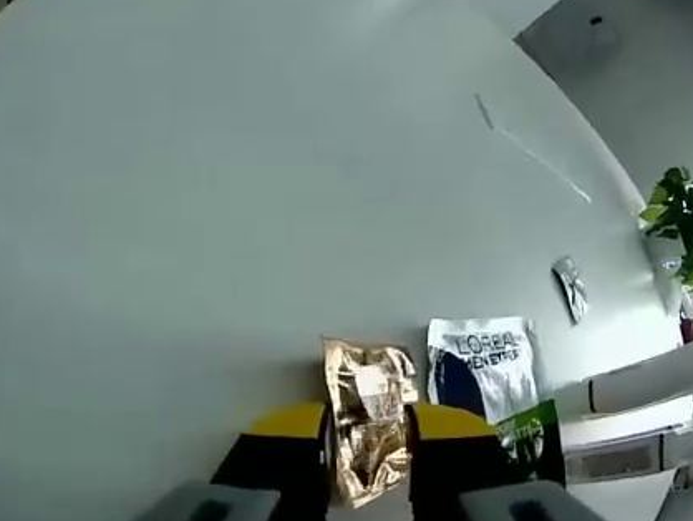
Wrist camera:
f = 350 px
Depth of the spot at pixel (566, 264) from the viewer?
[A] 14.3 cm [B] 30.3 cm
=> B
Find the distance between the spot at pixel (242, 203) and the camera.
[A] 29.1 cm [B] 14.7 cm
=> B
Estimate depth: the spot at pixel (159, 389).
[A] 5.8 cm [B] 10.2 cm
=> B
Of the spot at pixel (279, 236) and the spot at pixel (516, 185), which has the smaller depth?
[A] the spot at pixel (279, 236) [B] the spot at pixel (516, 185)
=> A
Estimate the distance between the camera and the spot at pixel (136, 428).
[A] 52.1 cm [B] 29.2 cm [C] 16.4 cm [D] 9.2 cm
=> D
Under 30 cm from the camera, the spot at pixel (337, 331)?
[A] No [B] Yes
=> B
